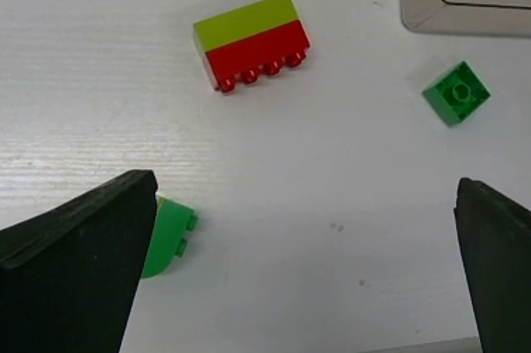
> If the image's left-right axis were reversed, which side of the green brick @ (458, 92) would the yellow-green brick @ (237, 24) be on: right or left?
Right.
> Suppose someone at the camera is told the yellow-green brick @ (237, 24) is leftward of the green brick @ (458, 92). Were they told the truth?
Yes.
